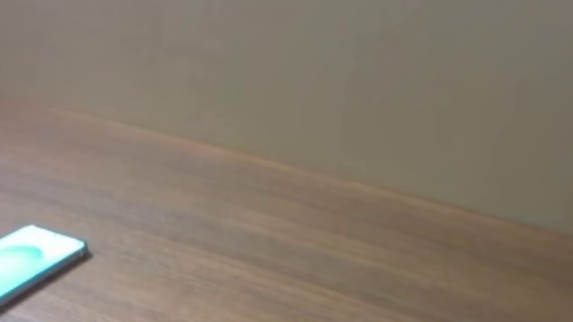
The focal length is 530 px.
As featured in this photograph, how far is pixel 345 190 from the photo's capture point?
2.058 ft

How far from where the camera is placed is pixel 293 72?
650 millimetres

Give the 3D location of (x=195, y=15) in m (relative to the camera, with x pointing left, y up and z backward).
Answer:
(0.110, 0.179, -0.682)

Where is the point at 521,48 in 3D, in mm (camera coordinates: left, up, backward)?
(-244, 117, -531)

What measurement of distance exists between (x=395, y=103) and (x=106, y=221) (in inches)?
13.07

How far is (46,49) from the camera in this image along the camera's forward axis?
2.629ft

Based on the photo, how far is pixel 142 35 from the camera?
723 millimetres

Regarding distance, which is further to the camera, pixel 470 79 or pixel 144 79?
pixel 144 79

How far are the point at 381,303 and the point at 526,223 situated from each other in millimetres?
259

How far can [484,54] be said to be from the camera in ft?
1.800

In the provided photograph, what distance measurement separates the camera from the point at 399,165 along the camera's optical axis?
0.629 m

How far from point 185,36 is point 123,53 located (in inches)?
4.09

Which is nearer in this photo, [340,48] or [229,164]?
[340,48]

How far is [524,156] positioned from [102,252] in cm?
43.8

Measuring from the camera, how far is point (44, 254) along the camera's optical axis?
447mm

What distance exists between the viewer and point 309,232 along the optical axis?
1.726 feet

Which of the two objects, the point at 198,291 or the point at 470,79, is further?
the point at 470,79

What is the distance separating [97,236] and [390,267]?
0.267m

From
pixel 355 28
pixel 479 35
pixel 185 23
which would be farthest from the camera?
pixel 185 23

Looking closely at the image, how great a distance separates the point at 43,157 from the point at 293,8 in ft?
1.098

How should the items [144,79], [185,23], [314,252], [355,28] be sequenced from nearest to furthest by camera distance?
1. [314,252]
2. [355,28]
3. [185,23]
4. [144,79]

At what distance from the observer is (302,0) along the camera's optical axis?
61.6cm

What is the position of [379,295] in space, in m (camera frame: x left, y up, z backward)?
(-0.079, -0.113, -0.435)
